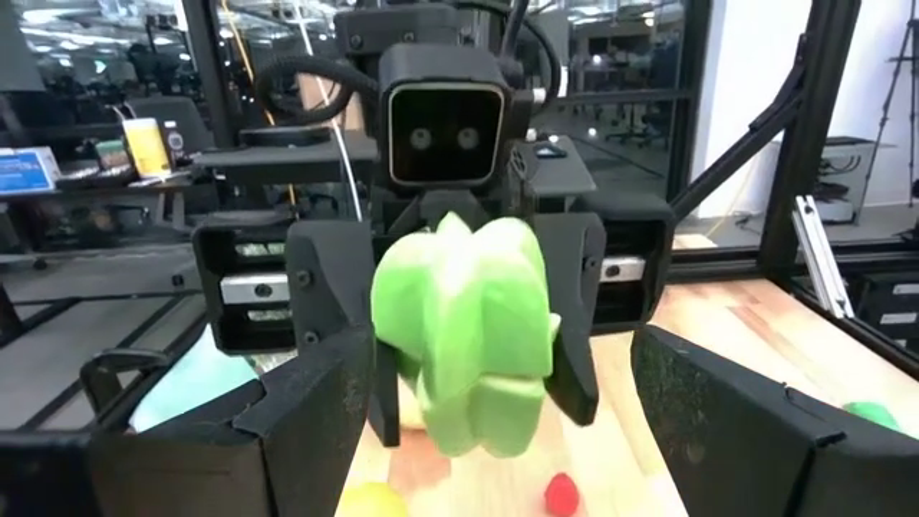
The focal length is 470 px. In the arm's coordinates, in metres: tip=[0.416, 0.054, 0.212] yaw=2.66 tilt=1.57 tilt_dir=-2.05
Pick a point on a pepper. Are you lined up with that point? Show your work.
Pepper: pixel (463, 331)
Going straight down, the gripper lands at: (506, 344)
Gap right in the picture ≈ -0.010 m
Gap up in the picture ≈ -0.002 m
Picture right, in the arm's axes = (cos(yaw), sin(yaw)) = (cos(2.66), sin(2.66)) = (-0.886, 0.463)
Picture up, in the arm's axes = (-sin(yaw), cos(yaw)) = (-0.463, -0.886)
Move = gap right · picture right + gap up · picture up = -0.010 · (-0.886, 0.463) + (-0.002) · (-0.463, -0.886) = (0.010, -0.003) m
Target = tip + move = (0.416, 0.054) + (0.010, -0.003) = (0.426, 0.051) m
Length of the move = √(0.010² + (-0.003)²) = 0.010 m
Lined up (within 0.02 m)? 0.010 < 0.02, so yes
